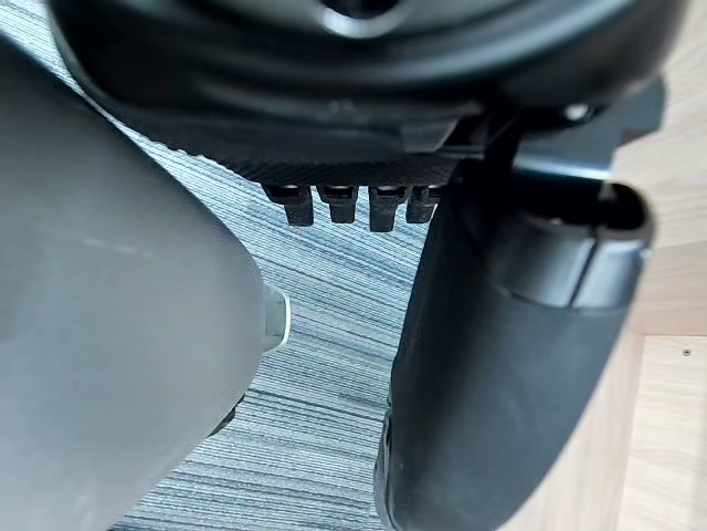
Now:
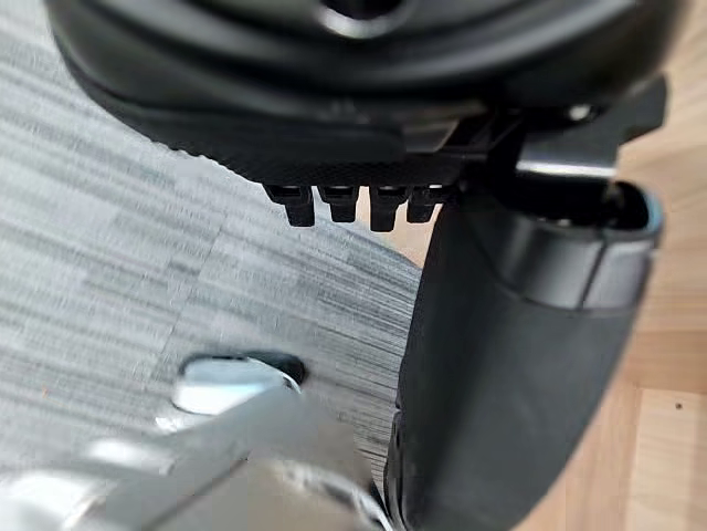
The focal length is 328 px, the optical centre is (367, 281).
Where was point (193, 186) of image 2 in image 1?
hidden
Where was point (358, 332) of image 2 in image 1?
[326, 274]
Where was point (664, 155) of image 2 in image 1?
out of view
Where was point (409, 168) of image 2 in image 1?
on the gripper
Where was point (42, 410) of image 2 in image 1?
out of view
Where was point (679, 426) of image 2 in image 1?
[687, 374]
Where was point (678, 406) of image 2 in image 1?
[686, 353]
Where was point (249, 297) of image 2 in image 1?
hidden
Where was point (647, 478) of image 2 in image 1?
[650, 433]
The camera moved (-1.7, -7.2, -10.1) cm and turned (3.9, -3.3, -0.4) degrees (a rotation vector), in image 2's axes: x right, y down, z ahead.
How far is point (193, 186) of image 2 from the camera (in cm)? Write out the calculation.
Same point in image 1: hidden, so can't triangulate
Estimated depth ≈ 56.8 cm
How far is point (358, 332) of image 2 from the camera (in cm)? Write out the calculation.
Same point in image 1: (326, 274)
Lens distortion: small
Without the rotation = (326, 274) rotated by (-3.9, 3.3, 0.4) degrees = (345, 296)
Disparity in y = 296 - 332 = -36 px
Pixels from centre = 296 - 281 = 15 px
Depth = (focal length * move down - pixels from centre * move ahead) / disparity = (328 * (-7.2) - 15 * (-10.1)) / (-36) = (-2361.6 - (-151.5)) / (-36) = -2210.1 / (-36) = 61.4 cm
